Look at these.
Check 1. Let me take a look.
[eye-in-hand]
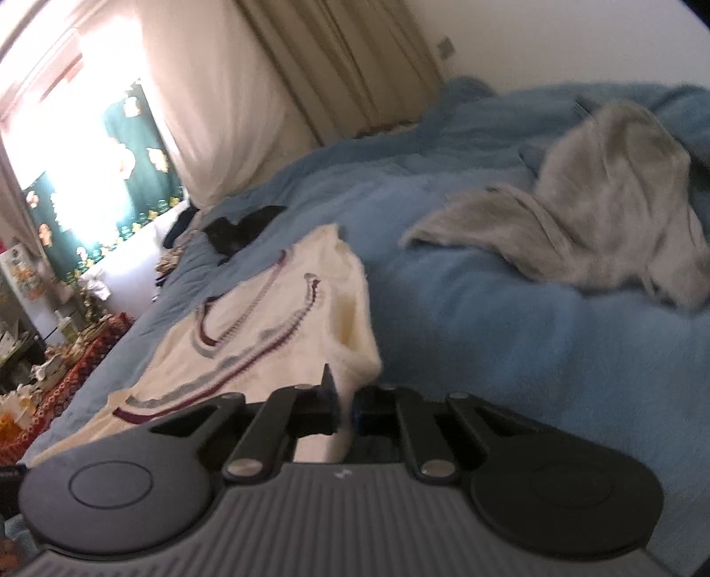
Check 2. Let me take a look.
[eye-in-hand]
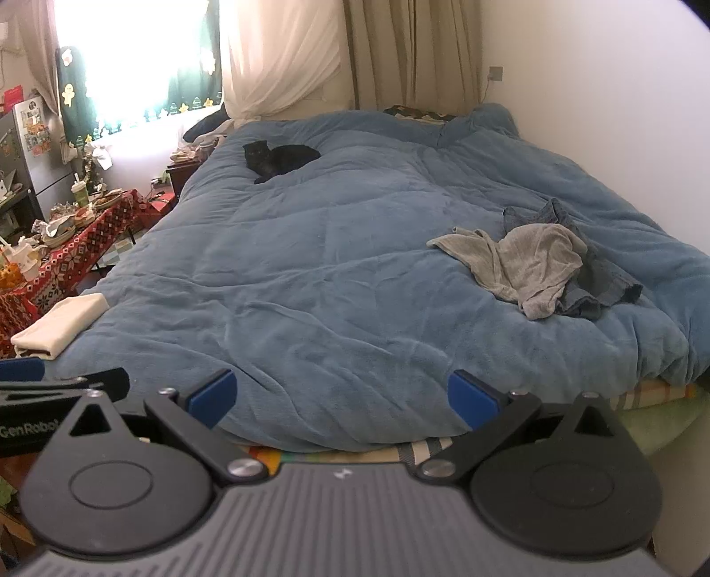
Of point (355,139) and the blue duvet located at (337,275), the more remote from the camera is point (355,139).
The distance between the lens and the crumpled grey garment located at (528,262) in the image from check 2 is 538 millimetres.
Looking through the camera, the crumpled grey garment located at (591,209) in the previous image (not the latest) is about 210 millimetres away.
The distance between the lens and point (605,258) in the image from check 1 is 166 millimetres.
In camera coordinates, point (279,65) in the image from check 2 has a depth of 1642 millimetres.
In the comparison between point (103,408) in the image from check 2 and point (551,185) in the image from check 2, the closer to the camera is point (103,408) in the image from check 2.
